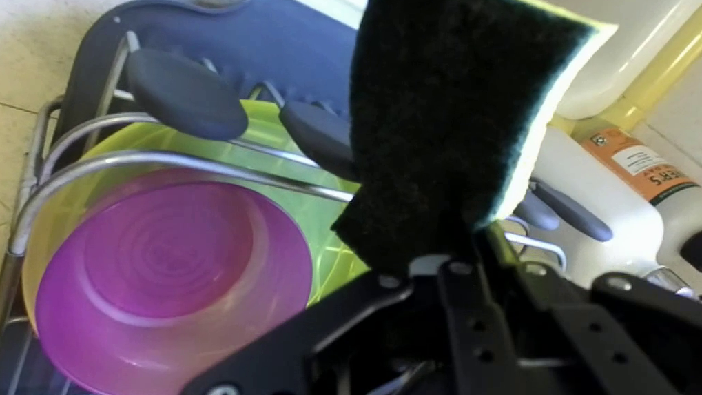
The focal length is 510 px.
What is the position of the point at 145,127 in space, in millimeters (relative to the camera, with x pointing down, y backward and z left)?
(-30, -223, 89)

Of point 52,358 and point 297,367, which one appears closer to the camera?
point 297,367

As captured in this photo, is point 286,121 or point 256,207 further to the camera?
point 256,207

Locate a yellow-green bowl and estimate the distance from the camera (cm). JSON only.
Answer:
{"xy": [260, 120], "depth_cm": 25.4}

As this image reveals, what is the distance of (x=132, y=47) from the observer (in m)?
0.20

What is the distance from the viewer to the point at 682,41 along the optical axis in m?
0.43

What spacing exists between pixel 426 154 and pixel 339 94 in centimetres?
17.7

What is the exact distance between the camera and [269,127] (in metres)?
0.25

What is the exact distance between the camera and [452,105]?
0.457ft

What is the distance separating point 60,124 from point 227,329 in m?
0.14

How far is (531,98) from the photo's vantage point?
5.01 inches

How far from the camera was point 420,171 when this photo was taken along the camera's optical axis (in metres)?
0.15

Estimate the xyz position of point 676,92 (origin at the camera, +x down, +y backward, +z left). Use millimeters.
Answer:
(-94, -439, -291)

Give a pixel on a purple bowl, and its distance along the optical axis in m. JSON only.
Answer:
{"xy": [171, 258], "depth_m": 0.281}

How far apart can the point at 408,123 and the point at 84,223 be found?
15.9cm

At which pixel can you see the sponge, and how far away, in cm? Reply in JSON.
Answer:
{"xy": [455, 85], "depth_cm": 13.7}

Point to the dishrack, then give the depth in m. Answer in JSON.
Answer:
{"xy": [16, 251], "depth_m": 0.195}

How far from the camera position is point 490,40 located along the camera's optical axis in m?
0.13

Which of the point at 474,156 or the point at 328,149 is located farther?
the point at 328,149

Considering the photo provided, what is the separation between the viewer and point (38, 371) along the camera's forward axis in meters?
0.35

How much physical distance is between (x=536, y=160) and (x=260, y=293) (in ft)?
0.75
